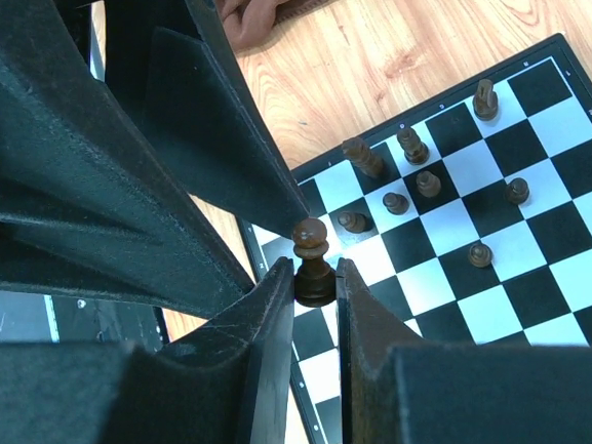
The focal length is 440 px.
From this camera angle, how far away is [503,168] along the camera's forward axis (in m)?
0.29

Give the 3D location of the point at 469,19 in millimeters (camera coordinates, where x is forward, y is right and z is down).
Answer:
(328, 135, -157)

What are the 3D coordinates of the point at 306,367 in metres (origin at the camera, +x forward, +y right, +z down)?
(0.334, 0.009, 0.109)

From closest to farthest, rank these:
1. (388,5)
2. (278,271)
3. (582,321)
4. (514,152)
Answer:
1. (278,271)
2. (582,321)
3. (514,152)
4. (388,5)

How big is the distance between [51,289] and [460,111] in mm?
279

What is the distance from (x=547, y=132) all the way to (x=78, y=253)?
0.935 ft

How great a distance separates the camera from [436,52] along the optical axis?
1.103 ft

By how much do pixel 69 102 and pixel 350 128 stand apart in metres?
0.29

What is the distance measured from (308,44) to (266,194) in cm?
27.9

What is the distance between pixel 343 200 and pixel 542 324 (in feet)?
0.53

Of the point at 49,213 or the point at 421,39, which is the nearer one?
the point at 49,213

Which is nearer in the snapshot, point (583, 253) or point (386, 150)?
point (583, 253)

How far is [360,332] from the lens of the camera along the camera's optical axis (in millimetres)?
83

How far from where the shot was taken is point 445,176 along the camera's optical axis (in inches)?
12.04

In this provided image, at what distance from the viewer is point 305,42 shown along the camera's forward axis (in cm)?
38.8

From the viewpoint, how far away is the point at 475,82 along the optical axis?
1.001 ft

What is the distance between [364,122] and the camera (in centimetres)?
35.5

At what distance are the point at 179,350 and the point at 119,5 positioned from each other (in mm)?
102

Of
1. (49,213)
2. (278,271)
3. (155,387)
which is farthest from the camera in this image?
(278,271)

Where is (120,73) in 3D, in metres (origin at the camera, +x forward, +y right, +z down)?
(0.141, -0.054, -0.046)

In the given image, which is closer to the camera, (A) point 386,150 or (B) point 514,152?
(B) point 514,152

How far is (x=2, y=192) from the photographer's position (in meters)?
0.10

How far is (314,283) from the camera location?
0.14 m
